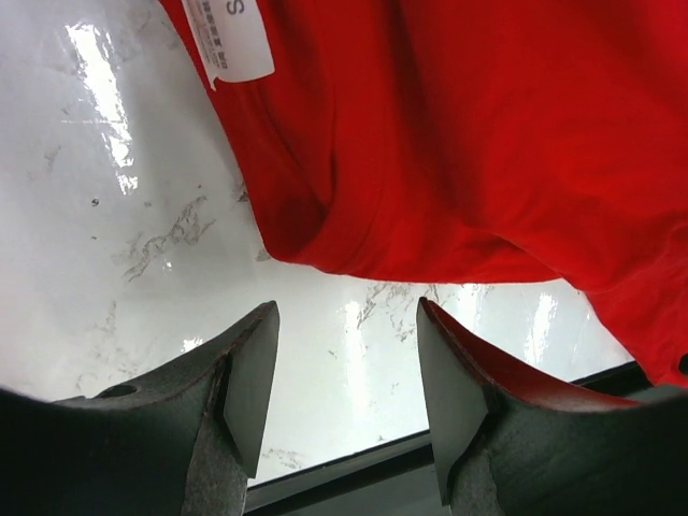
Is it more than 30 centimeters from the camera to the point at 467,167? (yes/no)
No
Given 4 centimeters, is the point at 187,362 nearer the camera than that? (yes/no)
No
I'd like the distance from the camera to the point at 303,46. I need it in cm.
10.8
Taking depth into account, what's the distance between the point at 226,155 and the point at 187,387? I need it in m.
0.085
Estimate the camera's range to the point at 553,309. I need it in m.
0.229
